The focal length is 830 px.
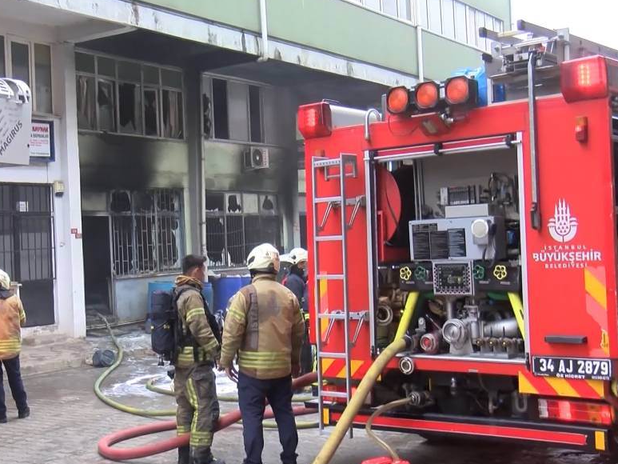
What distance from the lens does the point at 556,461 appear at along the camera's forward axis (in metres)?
6.32

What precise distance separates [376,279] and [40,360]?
24.9 ft

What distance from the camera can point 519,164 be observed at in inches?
195

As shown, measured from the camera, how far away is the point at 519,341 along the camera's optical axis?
16.6 ft

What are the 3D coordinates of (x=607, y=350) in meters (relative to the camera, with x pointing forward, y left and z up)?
(4.60, -1.62, -0.64)

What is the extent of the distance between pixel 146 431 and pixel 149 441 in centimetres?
49

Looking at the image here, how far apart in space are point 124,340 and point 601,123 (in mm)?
10340

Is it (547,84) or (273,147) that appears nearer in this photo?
(547,84)

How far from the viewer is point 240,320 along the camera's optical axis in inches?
226

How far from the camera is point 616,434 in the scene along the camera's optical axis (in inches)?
188

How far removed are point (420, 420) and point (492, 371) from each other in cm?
63

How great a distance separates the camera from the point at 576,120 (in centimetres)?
473

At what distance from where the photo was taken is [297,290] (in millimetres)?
9086

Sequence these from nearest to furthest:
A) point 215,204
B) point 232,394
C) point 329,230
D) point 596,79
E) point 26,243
1. point 596,79
2. point 329,230
3. point 232,394
4. point 26,243
5. point 215,204

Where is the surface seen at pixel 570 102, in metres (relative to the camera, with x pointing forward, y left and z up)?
(4.73, -1.47, 0.73)

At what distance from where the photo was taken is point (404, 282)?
5575mm

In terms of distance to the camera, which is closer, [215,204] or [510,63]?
[510,63]

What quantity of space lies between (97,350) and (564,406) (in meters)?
8.65

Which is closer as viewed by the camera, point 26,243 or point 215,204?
point 26,243

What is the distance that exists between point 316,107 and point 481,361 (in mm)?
2058

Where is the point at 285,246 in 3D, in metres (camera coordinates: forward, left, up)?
(18.91, 0.55, -0.34)

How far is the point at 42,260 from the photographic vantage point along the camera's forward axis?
521 inches

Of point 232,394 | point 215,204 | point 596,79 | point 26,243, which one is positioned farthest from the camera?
point 215,204
